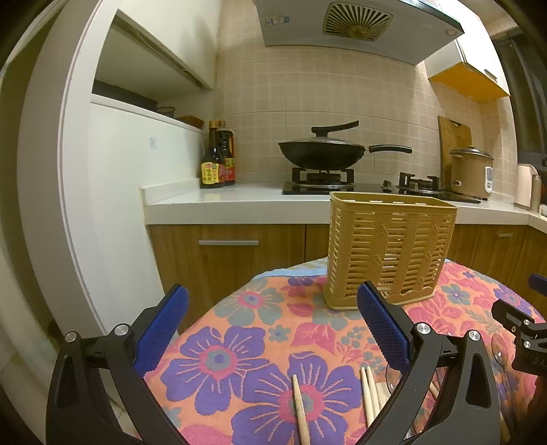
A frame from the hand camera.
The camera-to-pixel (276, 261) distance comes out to 48 centimetres.
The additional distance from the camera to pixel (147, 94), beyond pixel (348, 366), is 58 centimetres.
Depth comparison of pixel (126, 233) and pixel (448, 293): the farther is pixel (126, 233).
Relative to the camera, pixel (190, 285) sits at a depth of 52 centimetres.
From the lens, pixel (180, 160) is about 65 centimetres away.
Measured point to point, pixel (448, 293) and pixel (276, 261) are 37 centimetres apart.
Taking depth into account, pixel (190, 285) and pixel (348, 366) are 47 centimetres apart.
